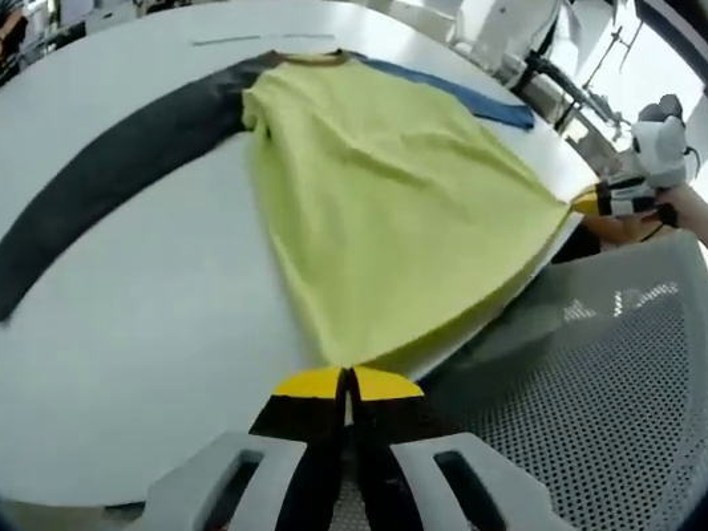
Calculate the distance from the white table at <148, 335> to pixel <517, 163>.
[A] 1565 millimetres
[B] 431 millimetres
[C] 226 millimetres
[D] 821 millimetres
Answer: B
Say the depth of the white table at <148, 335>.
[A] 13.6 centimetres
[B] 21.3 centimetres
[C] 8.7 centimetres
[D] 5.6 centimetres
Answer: A
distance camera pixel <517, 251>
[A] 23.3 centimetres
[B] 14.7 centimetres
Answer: A
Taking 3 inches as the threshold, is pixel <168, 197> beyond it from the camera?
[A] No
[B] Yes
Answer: B
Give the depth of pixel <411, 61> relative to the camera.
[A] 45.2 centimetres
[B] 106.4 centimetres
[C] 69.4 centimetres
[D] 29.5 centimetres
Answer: A
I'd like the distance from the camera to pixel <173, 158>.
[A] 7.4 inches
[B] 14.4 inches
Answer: A
